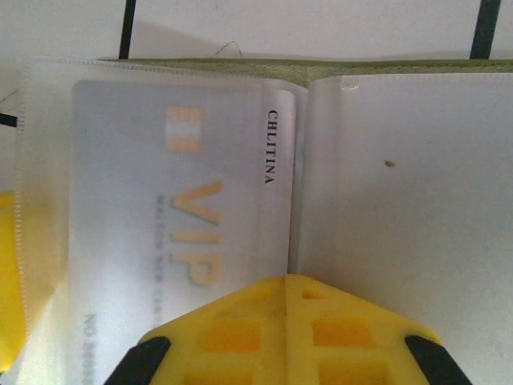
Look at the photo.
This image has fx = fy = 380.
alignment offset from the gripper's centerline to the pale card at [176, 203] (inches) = 1.0 left / 0.8 up
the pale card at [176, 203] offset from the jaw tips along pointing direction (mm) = 10
